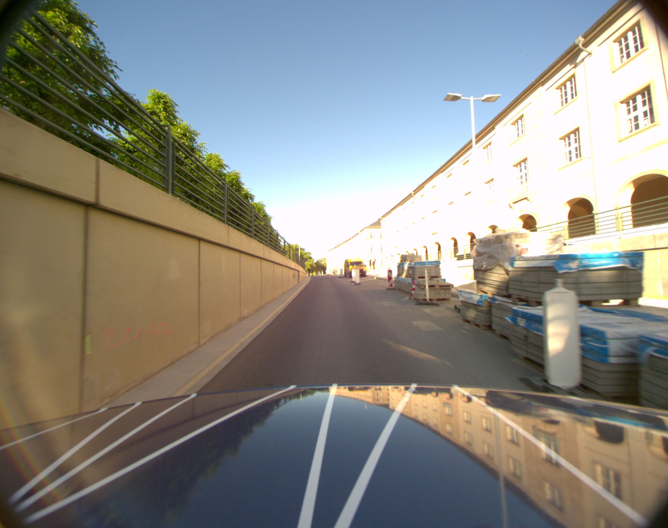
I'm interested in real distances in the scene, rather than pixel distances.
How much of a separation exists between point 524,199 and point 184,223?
23601mm

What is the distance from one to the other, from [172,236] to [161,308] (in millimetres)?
1090

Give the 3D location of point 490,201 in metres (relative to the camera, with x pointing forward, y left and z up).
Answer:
(22.81, -15.11, 6.30)

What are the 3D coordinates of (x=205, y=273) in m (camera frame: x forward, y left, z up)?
(4.66, 2.57, -0.14)

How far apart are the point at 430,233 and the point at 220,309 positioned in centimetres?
3420

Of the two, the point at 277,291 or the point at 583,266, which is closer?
the point at 583,266

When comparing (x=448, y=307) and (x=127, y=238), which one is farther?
(x=448, y=307)

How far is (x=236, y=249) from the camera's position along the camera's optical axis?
235 inches

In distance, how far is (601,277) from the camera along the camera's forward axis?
3117 mm

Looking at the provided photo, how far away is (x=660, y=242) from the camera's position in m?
7.87

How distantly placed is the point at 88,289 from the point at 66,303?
0.79ft

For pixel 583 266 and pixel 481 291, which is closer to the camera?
pixel 583 266

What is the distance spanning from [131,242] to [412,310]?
7.42 metres

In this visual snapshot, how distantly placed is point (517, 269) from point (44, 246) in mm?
5935

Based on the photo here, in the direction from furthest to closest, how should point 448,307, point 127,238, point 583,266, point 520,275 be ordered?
point 448,307 > point 520,275 > point 583,266 > point 127,238

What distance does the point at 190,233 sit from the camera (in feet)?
13.2

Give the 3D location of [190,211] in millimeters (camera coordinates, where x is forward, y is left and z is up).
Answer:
(4276, 2636, 996)

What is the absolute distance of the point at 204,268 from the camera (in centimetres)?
459

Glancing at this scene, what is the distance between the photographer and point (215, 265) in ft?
16.6

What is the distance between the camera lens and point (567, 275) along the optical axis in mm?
3134

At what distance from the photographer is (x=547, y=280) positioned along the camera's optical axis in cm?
337

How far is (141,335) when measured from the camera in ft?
10.0

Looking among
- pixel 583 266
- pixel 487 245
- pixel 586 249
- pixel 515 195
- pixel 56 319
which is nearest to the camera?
pixel 56 319
